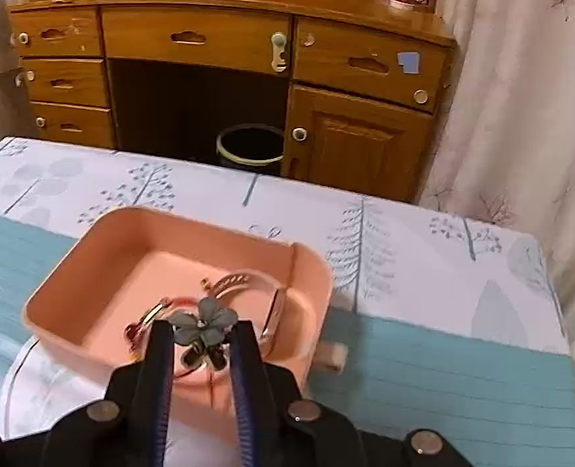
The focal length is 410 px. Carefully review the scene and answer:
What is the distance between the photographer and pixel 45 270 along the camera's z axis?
0.29m

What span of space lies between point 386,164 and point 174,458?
87.2cm

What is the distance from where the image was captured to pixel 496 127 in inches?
20.55

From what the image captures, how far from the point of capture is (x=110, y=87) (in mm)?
984

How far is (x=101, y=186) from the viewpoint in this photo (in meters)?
0.38

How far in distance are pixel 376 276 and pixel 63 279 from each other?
0.797 ft

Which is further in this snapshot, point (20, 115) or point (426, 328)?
point (20, 115)

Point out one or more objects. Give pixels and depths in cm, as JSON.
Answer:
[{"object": "flower brooch", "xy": [204, 323], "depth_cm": 12.9}]

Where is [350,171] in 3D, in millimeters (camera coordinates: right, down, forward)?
(159, -153, 1001)

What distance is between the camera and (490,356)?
0.934 feet

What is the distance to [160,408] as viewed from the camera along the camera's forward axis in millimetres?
80

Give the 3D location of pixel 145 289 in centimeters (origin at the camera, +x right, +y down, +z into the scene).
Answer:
(-10.6, 4.3, 29.1)

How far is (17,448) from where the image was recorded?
0.06 meters

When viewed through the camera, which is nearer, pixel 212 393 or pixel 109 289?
pixel 212 393

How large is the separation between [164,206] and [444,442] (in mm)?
334

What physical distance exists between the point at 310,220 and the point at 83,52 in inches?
35.65

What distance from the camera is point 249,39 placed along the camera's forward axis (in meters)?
0.83

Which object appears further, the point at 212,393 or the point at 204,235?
the point at 204,235
